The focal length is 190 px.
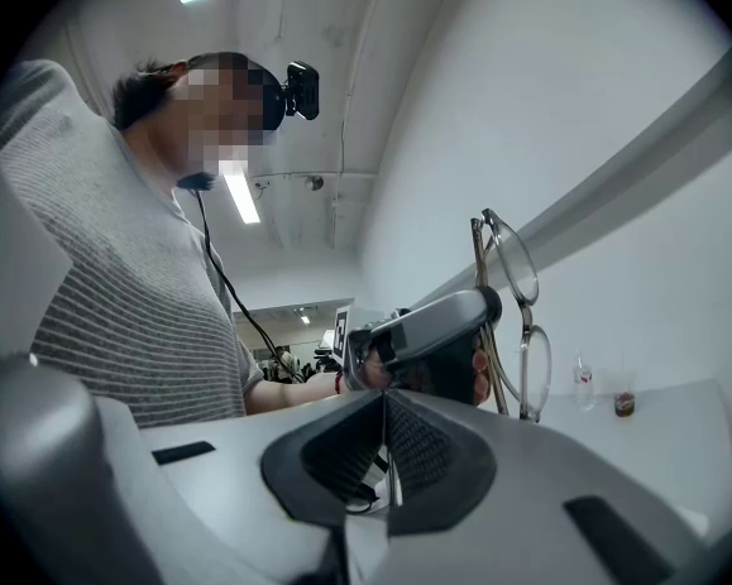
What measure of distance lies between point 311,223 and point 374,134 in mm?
1665

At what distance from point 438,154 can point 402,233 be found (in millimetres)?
742

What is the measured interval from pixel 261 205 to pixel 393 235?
189.0 cm

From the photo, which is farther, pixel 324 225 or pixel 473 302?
pixel 324 225

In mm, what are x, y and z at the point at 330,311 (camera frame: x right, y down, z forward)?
(-823, 437, 4393)

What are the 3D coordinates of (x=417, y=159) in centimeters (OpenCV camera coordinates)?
(37.6, -101.3, 125.6)

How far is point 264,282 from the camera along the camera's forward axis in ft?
10.100

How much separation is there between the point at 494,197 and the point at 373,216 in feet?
6.122

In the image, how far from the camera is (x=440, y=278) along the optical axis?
3.915 ft

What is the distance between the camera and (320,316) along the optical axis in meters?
4.314

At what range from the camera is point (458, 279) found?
3.541ft

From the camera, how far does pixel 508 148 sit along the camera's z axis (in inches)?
22.26

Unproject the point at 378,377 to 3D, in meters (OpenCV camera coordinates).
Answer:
(0.011, 0.080, 0.171)

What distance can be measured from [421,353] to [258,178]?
259.6 centimetres

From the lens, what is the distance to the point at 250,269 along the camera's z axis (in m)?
3.068

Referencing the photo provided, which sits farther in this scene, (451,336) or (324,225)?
(324,225)

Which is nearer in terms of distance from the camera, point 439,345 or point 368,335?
point 439,345

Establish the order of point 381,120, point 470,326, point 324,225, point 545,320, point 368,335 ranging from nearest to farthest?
point 470,326 → point 368,335 → point 545,320 → point 381,120 → point 324,225

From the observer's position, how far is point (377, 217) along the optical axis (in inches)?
89.46

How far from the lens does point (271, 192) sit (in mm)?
2202

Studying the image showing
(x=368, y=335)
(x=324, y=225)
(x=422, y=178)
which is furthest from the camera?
(x=324, y=225)

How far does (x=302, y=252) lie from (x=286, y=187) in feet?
4.363

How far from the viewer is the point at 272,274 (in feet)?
10.305
